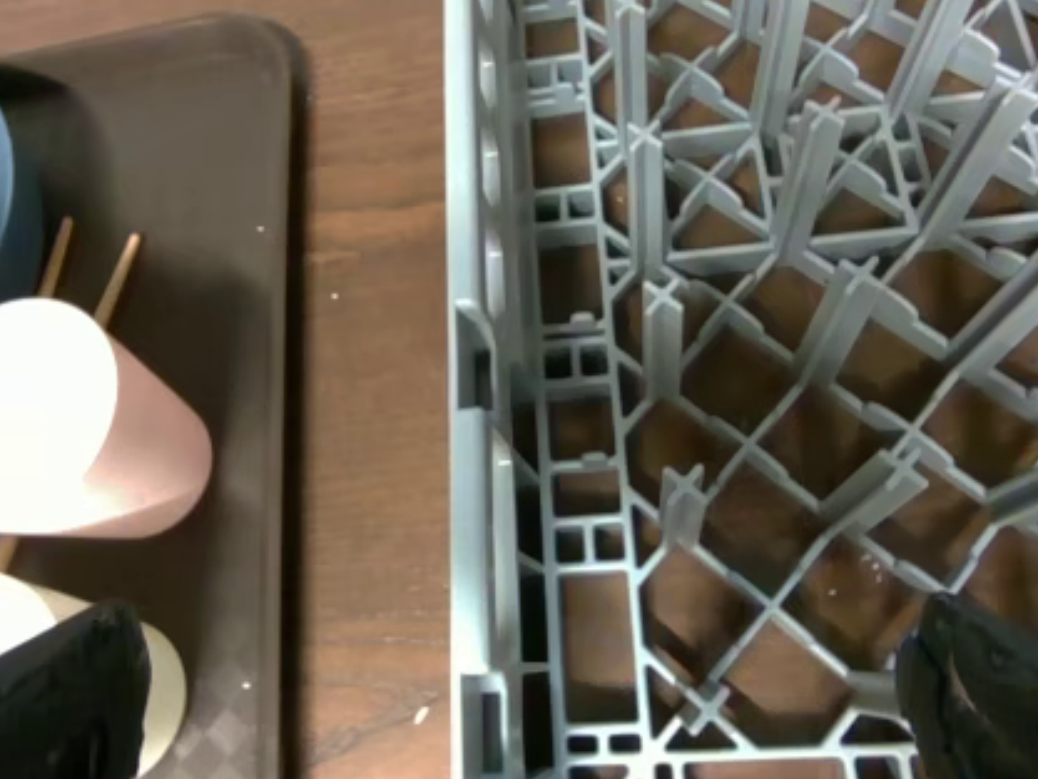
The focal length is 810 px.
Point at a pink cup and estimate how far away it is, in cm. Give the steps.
Position in the image: (53, 446)
Opposite edges: (49, 533), (58, 301)
Apparent size = sqrt((58 - 49)**2 + (533 - 301)**2) = 232 px
Actual size ~ 7.4 cm
Depth = focal length * actual size / apparent size = 810 * 7.4 / 232 = 25.8 cm
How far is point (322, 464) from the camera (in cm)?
32.2
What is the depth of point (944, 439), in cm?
28.2
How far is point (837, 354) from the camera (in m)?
0.27
